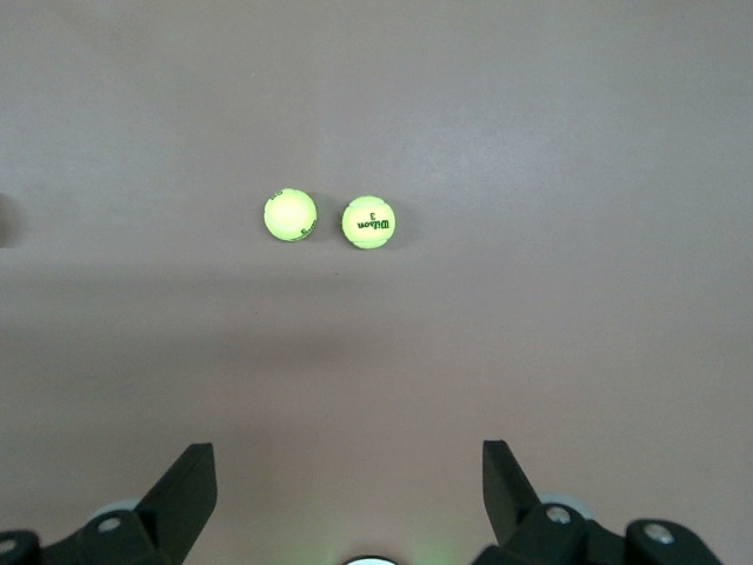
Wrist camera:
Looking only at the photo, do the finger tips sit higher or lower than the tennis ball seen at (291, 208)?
lower
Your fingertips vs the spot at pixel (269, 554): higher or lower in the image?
higher
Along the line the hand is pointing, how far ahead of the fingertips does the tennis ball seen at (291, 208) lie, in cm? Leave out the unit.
41.9
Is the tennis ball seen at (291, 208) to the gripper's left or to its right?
left
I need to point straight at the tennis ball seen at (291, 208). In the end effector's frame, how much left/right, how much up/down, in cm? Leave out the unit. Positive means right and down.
(-9.5, -10.6)
